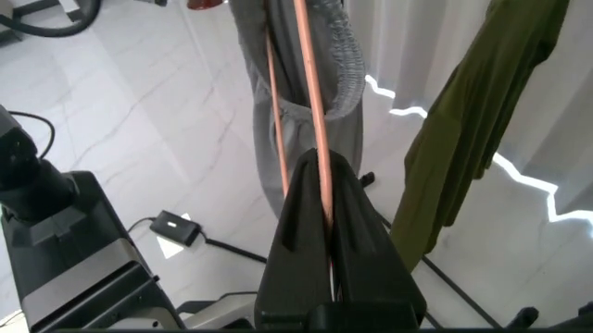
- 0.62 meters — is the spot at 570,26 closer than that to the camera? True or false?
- False
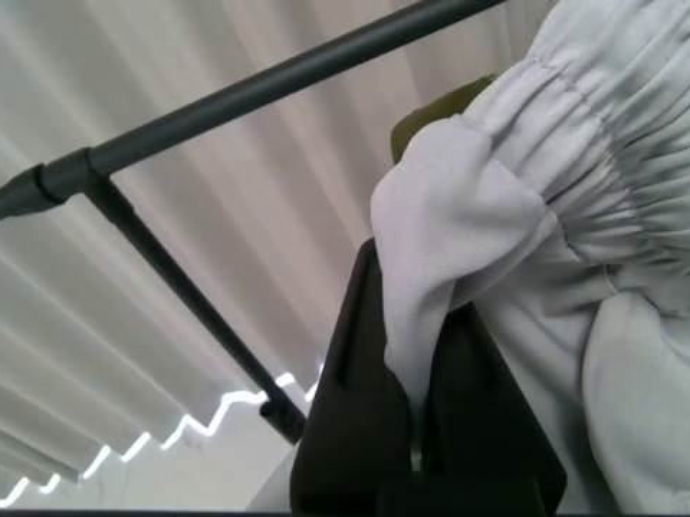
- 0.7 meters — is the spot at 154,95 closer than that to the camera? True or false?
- False
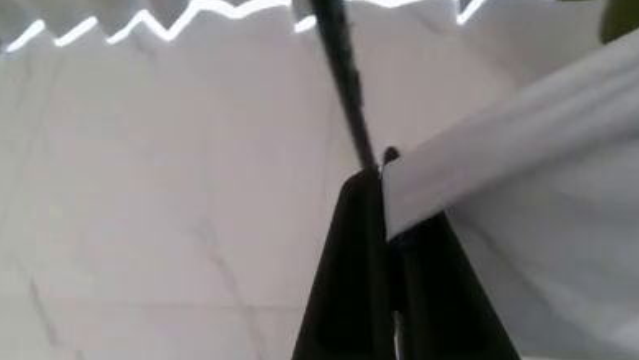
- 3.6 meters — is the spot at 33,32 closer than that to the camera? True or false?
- True
